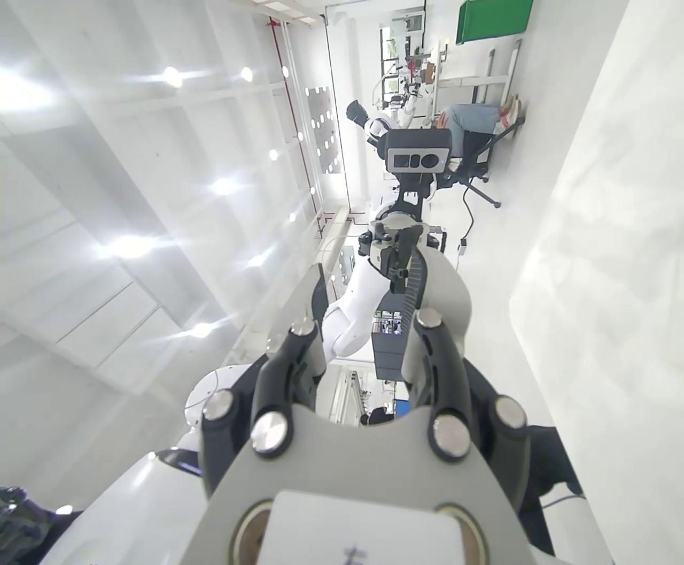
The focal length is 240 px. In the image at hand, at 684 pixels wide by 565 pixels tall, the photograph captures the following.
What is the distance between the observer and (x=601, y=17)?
111.7cm

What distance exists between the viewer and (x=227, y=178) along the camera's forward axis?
4.233m

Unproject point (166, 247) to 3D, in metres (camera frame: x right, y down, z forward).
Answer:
(-2.897, -0.249, 3.515)

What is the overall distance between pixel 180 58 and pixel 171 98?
2.080 feet

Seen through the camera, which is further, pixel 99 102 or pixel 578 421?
pixel 99 102

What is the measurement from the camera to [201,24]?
3.650 meters

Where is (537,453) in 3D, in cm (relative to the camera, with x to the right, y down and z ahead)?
(51.8, 56.0, 70.7)

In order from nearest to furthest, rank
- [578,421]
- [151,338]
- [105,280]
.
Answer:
[578,421]
[105,280]
[151,338]

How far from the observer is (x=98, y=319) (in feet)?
9.406

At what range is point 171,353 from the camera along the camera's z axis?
143.26 inches

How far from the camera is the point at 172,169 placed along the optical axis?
11.187ft

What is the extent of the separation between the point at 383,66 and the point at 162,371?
23.577 ft

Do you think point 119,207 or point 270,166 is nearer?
point 119,207

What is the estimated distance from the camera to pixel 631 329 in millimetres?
217

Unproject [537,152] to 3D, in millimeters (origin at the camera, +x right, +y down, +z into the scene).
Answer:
(1201, -765, 1636)

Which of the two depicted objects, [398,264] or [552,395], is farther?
[552,395]

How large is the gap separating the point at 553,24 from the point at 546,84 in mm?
335

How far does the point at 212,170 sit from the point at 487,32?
4.083m

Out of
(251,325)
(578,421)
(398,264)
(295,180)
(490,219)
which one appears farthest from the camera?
(295,180)

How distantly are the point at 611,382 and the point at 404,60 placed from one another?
6.683 meters

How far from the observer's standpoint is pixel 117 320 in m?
3.040

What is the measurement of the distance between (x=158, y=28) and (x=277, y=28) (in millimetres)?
2923

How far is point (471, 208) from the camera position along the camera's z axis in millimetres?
3071
